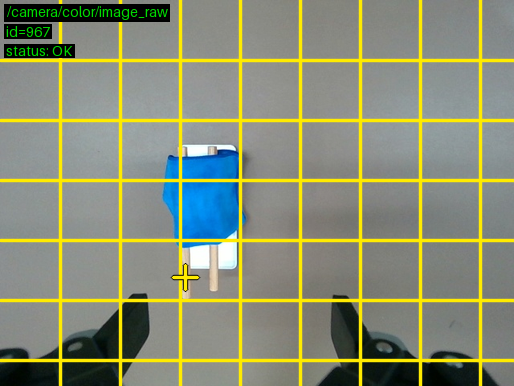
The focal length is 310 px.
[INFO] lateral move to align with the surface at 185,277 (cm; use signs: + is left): +10.7
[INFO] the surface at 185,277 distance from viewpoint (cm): 49.4
